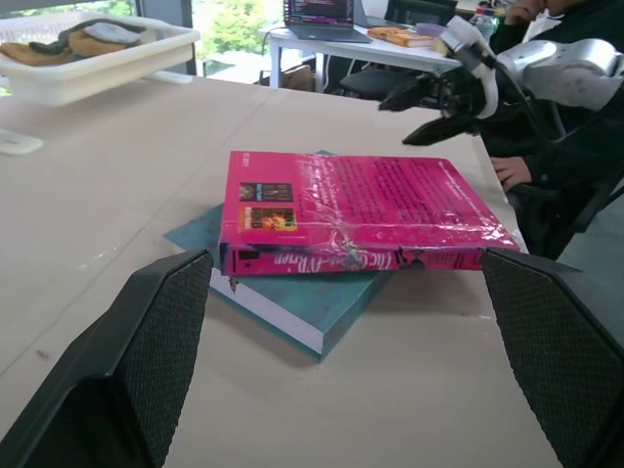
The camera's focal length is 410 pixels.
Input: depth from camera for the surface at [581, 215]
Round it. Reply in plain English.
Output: The distance from the camera to the surface at [581, 215] is 0.88 meters.
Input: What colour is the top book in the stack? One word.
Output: Pink
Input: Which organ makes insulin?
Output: The pancreas
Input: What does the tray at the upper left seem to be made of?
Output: It seems to be made of plastic.
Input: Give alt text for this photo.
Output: Two stacked books lie on a pale table between a gripper's dark jaws, with a robot arm and laptop in the background.
